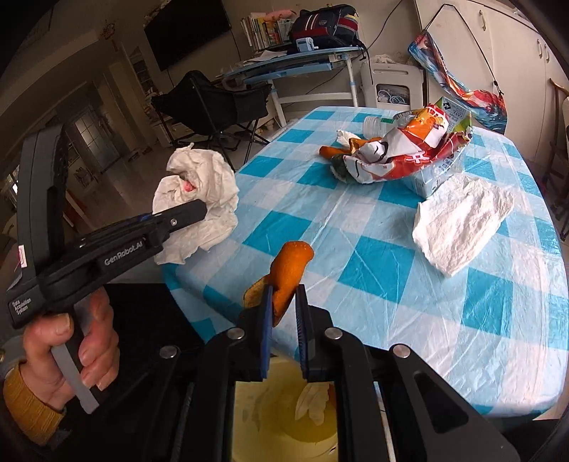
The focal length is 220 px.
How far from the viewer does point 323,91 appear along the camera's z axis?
1282 millimetres

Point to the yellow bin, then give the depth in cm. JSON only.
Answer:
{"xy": [285, 409], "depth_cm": 41.3}

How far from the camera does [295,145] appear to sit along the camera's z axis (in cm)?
35.7

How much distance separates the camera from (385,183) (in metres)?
0.238

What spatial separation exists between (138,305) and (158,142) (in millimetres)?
3583

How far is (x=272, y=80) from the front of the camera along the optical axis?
1261 mm

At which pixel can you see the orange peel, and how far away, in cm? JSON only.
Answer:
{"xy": [290, 265], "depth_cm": 11.9}

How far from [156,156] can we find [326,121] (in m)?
2.818

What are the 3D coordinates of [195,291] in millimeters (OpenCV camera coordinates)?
(-94, 56, 211)

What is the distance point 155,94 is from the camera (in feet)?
6.574

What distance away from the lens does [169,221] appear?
133 mm

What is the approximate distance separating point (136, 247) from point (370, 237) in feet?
0.609

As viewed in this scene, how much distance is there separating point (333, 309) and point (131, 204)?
214.1 cm

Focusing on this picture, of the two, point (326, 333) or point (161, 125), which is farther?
point (161, 125)

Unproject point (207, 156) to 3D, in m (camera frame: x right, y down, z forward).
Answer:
(-0.067, -0.071, 0.173)

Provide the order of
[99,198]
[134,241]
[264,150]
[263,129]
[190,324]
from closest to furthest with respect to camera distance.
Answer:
[134,241], [190,324], [264,150], [263,129], [99,198]

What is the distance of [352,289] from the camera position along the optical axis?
0.163 metres

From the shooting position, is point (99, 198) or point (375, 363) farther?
point (99, 198)

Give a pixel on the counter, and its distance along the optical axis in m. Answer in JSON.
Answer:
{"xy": [391, 284], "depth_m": 0.156}

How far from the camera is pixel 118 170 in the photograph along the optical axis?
2.946 metres
